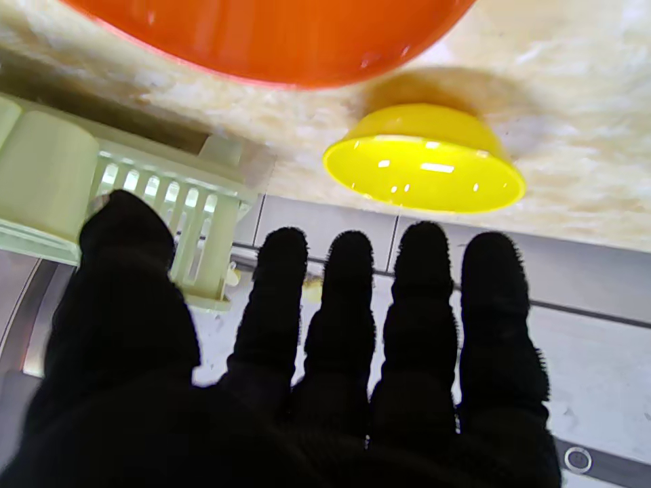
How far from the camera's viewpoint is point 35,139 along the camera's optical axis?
308 millimetres

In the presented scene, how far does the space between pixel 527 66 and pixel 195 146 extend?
1.285ft

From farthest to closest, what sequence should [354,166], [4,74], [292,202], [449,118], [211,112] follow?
[292,202], [4,74], [211,112], [354,166], [449,118]

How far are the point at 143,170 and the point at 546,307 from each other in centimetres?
53.8

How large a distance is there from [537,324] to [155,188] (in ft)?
1.69

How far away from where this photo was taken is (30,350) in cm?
72.1

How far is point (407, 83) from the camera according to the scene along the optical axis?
0.795 ft

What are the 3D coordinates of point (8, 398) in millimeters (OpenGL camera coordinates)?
(-612, -299, -725)

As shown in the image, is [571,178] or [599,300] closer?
[571,178]

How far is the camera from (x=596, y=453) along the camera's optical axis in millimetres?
452

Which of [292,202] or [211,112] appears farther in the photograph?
[292,202]

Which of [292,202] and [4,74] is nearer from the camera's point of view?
[4,74]

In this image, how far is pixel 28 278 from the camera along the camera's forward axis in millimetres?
760

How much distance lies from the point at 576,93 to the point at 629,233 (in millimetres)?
284

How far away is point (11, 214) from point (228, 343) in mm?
403

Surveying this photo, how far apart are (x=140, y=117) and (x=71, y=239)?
0.18 metres

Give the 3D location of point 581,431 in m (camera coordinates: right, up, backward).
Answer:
(0.336, -0.246, -0.461)

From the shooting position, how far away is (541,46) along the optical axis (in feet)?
0.60

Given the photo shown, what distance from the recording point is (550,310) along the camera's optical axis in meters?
0.50

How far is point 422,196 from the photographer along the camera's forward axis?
1.076ft

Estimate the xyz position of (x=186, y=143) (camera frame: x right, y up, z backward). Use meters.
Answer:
(-0.174, 0.126, -0.475)

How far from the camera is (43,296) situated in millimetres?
736

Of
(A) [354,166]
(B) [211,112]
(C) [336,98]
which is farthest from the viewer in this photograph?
(B) [211,112]
